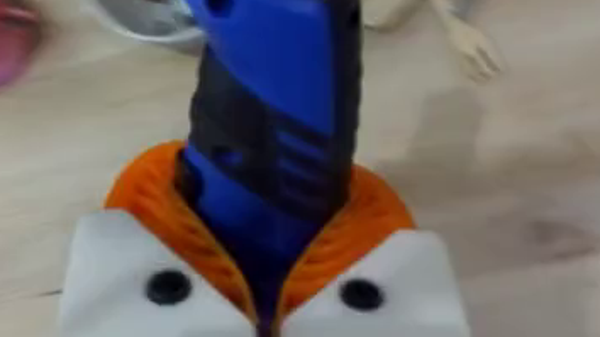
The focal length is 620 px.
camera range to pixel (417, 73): 0.461 metres
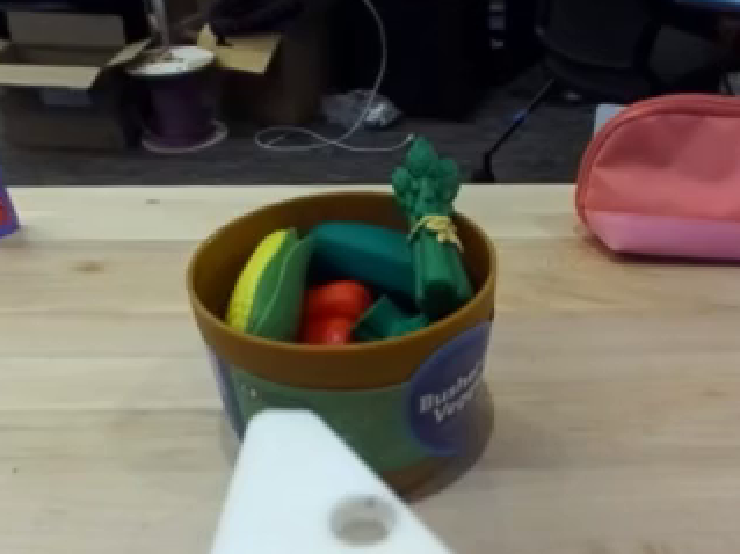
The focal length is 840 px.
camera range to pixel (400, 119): 3.234 metres
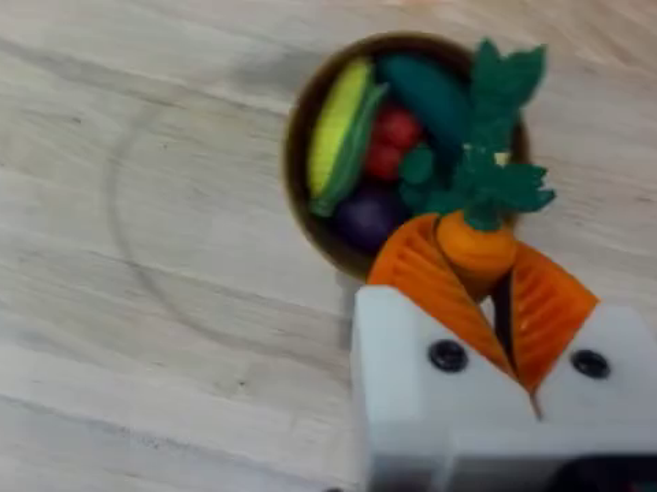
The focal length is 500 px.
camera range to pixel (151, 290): 0.391 metres
